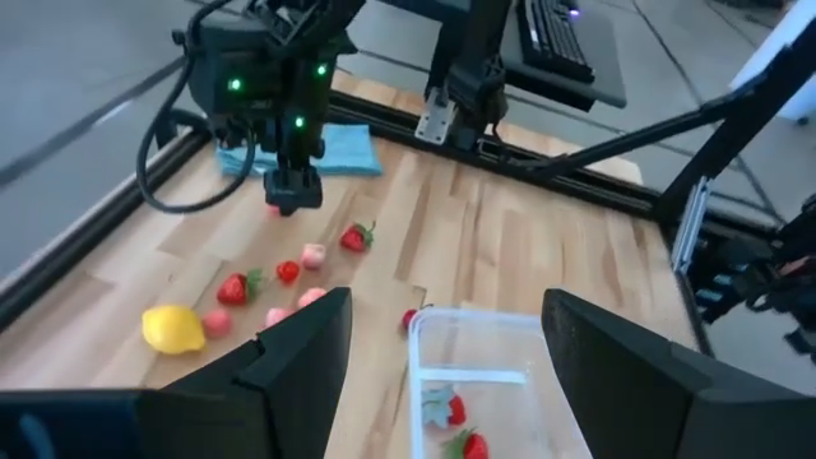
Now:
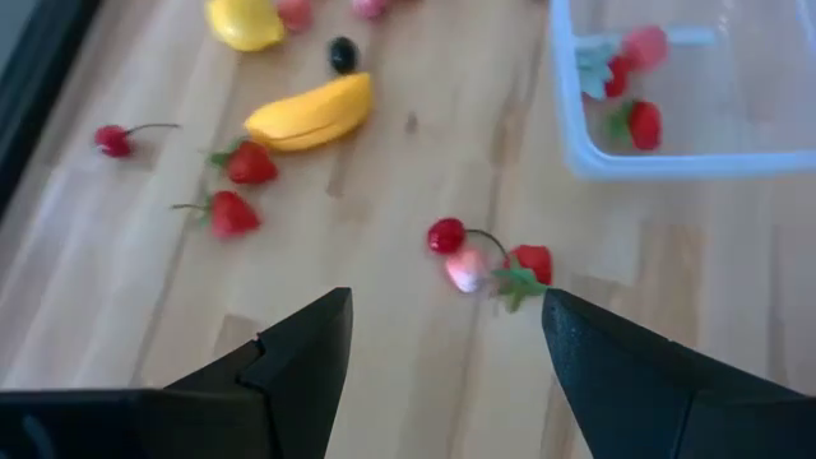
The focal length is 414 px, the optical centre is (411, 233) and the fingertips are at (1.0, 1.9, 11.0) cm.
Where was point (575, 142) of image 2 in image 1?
out of view
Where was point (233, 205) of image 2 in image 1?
out of view
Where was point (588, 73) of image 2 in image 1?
[436, 406]
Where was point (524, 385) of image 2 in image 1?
out of view
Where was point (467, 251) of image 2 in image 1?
out of view
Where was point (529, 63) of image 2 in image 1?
[396, 387]
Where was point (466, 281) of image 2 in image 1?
out of view
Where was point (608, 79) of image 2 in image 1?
[450, 414]
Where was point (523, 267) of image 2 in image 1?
out of view
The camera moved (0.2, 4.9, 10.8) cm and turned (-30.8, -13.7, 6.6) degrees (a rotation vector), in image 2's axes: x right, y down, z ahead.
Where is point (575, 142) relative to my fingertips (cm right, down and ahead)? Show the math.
Same point in image 1: out of view, so can't triangulate
Depth ≈ 22.9 cm
Right of the camera = (x − centre x) × depth / focal length = (575 − 411) × 22.9 / 414 = 9.1 cm
Down from the camera = (y − centre y) × depth / focal length = (142 − 233) × 22.9 / 414 = -5.0 cm
Offset = (right, down, depth) − fingertips = (9.1, -5.0, 22.9) − (1.0, 1.9, 11.0) = (8.1, -6.9, 11.9) cm
Is that point where the fingertips would close? no
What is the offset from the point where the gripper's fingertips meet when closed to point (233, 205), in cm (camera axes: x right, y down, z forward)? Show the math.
Same point in image 1: out of view, so can't triangulate
Depth ≈ 27.4 cm
Right of the camera = (x − centre x) × depth / focal length = (233 − 411) × 27.4 / 414 = -11.8 cm
Down from the camera = (y − centre y) × depth / focal length = (205 − 233) × 27.4 / 414 = -1.9 cm
Offset = (right, down, depth) − fingertips = (-11.8, -1.9, 27.4) − (1.0, 1.9, 11.0) = (-12.8, -3.8, 16.4) cm
Is that point where the fingertips would close? no
